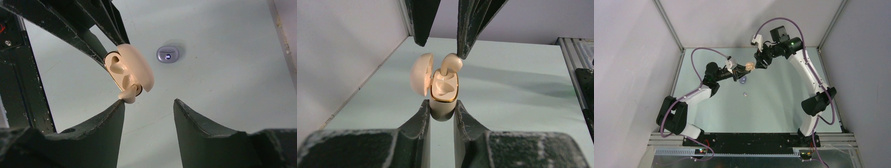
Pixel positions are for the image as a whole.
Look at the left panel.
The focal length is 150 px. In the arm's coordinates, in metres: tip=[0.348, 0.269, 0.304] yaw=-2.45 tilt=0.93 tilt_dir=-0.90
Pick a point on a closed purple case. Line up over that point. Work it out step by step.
Closed purple case: at (168, 55)
Spot straight below the gripper: (147, 95)
Error right in the picture: about 0.055 m
Error up in the picture: about 0.110 m
Picture right, in the arm's axes = (cos(yaw), sin(yaw)) = (cos(-2.45), sin(-2.45)) = (-0.770, -0.638)
Picture up, in the arm's axes = (-sin(yaw), cos(yaw)) = (0.638, -0.770)
Move = error right * picture right + error up * picture up = 0.055 * (-0.770, -0.638) + 0.110 * (0.638, -0.770) = (0.028, -0.120) m
Target = tip + move = (0.348, 0.269) + (0.028, -0.120) = (0.376, 0.149) m
Length of the move = sqrt(0.028^2 + (-0.120)^2) = 0.123 m
Lined up before moving (within 0.02 m)? 0.123 >= 0.02, so no
